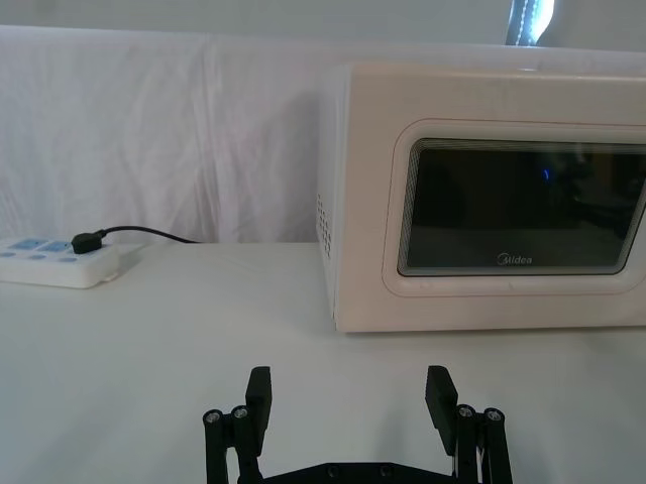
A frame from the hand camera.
**Question:** Is it the spot at pixel [110, 114] or the spot at pixel [555, 284] that's farther from the camera? Answer in a sentence.
**Answer:** For the spot at pixel [110, 114] versus the spot at pixel [555, 284], the deeper object is the spot at pixel [110, 114].

**Question:** Depth reading at the spot at pixel [509, 162]? Answer in a sentence.
**Answer:** The camera depth at the spot at pixel [509, 162] is 33.8 cm.

**Question:** Which of the two, the spot at pixel [424, 165] or the spot at pixel [10, 278], is further from the camera? Answer in a sentence.
**Answer:** Of the spot at pixel [424, 165] and the spot at pixel [10, 278], the one with the larger depth is the spot at pixel [10, 278].

**Question:** Please tell me the depth of the spot at pixel [65, 143] as seen from the camera. Answer in a sentence.
**Answer:** Relative to the camera, the spot at pixel [65, 143] sits at a depth of 61.8 cm.

**Question:** How far away does the spot at pixel [340, 267] sit from the point where this was shot? Answer in a sentence.
**Answer:** Looking through the camera, the spot at pixel [340, 267] is about 35.5 cm away.

